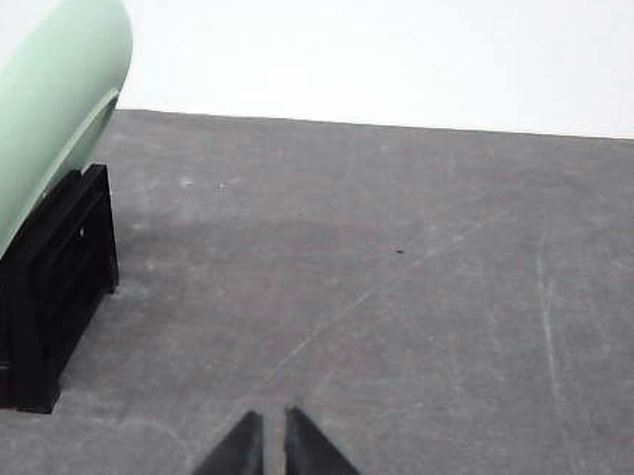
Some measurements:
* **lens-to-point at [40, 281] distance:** 0.276 m.
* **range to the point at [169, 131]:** 0.650 m.
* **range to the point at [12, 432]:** 0.281 m.
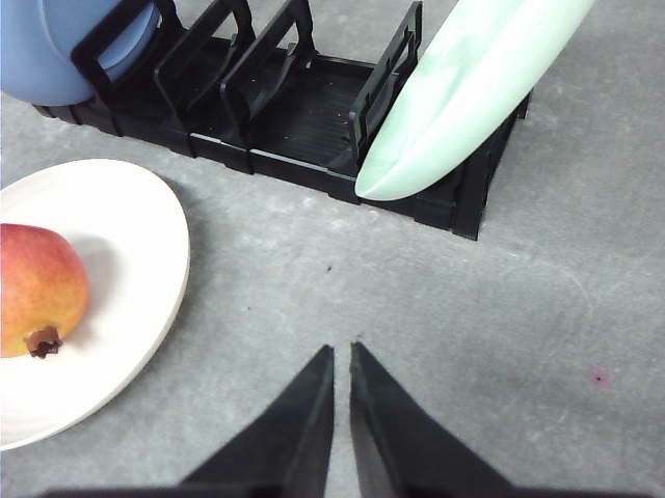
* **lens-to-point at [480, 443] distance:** 0.232 m.
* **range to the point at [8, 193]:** 0.347 m.
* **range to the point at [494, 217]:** 0.294 m.
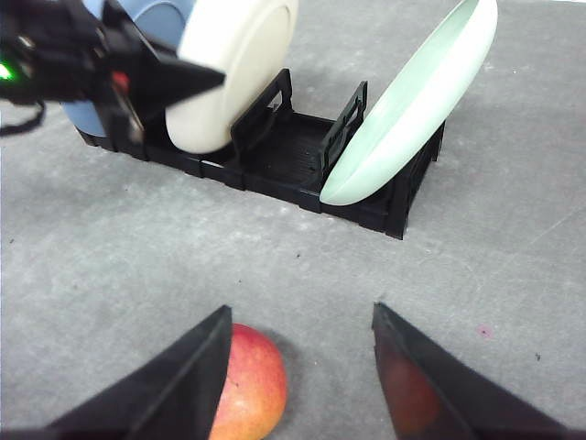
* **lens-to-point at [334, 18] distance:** 0.626 m.
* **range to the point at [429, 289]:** 0.331 m.
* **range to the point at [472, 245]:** 0.351 m.
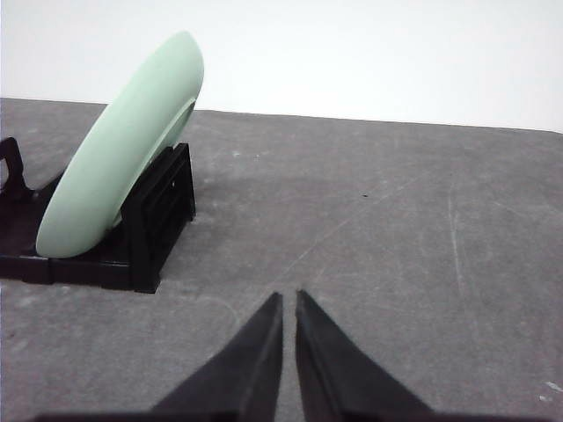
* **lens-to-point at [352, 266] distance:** 0.341 m.
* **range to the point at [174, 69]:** 0.249 m.
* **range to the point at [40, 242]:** 0.245 m.
